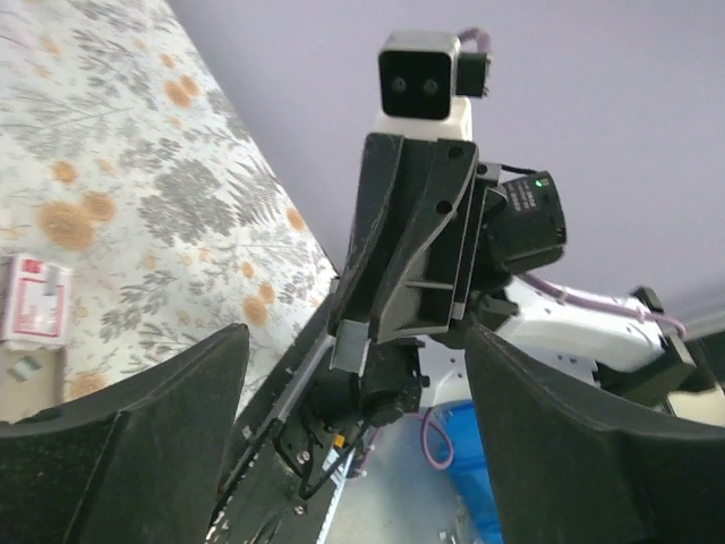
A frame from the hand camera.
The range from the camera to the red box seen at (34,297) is 0.31m.
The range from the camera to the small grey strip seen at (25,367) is 0.30m.
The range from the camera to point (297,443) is 0.49m.
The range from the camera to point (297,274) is 0.65m.
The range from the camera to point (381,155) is 0.24m.
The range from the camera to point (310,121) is 0.71m.
